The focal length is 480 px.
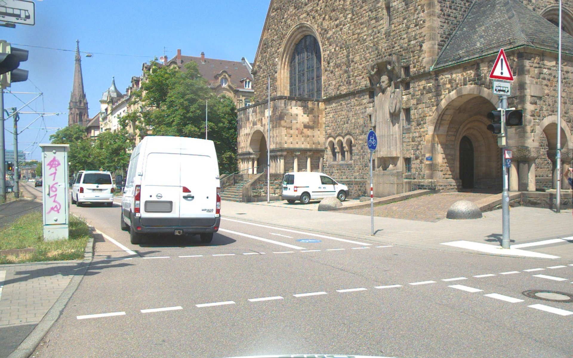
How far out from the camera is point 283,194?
96.6ft

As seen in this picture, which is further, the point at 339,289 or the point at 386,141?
the point at 386,141

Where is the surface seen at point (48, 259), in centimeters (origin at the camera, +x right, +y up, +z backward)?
(-443, -146, -878)

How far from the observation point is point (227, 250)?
11.0 metres

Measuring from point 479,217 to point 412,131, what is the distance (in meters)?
10.2

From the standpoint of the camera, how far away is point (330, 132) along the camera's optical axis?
1347 inches

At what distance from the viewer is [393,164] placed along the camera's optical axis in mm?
28300

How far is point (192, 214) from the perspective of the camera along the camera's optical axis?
35.7 feet

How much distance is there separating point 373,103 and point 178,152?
2100 cm

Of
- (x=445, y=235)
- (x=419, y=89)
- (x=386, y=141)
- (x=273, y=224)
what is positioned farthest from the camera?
(x=386, y=141)

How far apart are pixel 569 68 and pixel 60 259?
75.8 feet

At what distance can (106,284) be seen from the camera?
23.2ft

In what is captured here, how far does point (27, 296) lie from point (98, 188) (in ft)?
70.3

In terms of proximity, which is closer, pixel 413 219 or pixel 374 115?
pixel 413 219

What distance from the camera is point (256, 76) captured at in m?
44.5

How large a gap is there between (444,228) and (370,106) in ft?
51.8

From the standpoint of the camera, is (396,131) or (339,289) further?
(396,131)

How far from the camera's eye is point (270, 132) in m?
34.3

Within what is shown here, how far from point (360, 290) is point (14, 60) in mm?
5762

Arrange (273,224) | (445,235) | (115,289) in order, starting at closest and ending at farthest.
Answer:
(115,289) → (445,235) → (273,224)

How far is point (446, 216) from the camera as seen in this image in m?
18.7

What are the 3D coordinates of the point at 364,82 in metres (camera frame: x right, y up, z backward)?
(4.66, 5.72, -30.78)

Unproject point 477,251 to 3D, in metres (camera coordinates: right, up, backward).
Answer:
(4.37, -1.68, -11.33)
